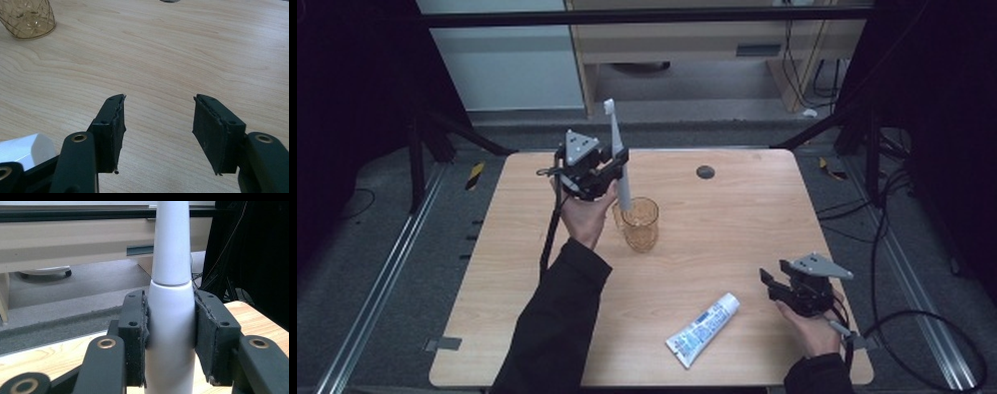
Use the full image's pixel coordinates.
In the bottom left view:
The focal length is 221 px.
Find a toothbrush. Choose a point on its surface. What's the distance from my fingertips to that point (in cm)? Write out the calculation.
Where the fingertips would meet: at (164, 311), depth ~ 11.4 cm
Toothbrush: at (170, 307), depth ~ 9.0 cm
Ahead = object depth - fingertip depth = 9.0 - 11.4 = -2.4 cm
Right of the fingertips ~ 0.0 cm
Down from the fingertips ~ -0.3 cm
Total distance = sqrt(ahead**2 + right**2 + down**2) = sqrt((-2.4)**2 + 0.0**2 + (-0.3)**2) = 2.4 cm
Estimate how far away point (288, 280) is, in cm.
115.0
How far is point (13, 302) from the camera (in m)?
1.452
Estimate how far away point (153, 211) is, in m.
1.025
